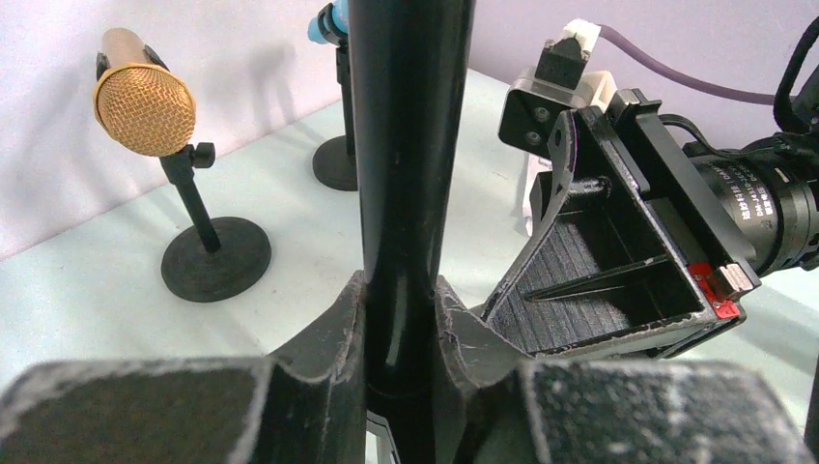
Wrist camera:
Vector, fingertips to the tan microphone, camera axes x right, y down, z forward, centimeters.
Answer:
-13.6, -8.6, 6.2
